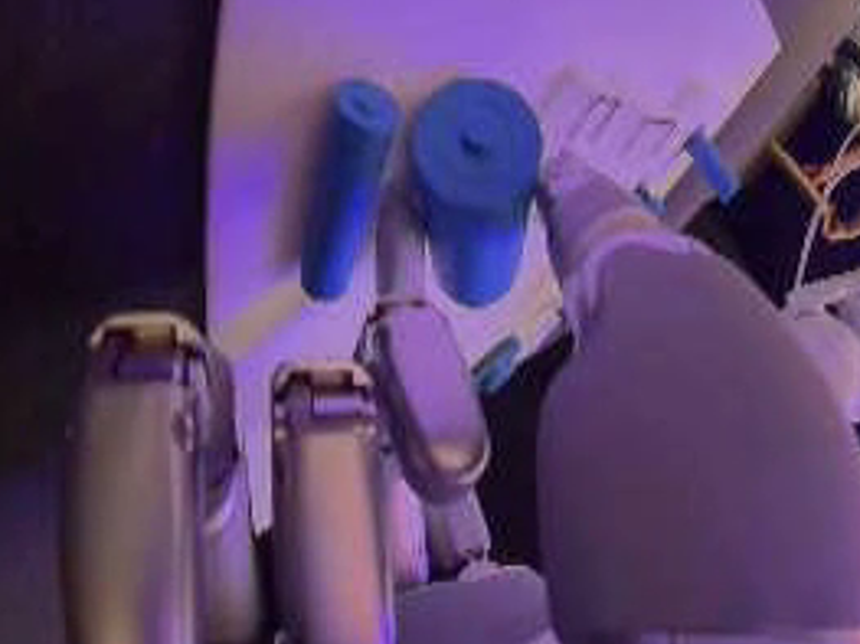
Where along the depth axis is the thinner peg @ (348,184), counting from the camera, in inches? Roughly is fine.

4 in

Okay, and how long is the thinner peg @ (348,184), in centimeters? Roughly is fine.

5 cm

